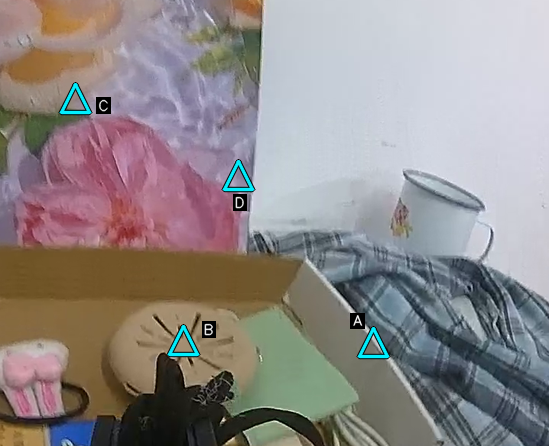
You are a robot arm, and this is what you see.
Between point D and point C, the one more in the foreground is point C.
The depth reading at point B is 24.8 cm.
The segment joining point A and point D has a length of 17.8 cm.
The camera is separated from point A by 28.4 cm.
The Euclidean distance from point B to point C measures 19.9 cm.
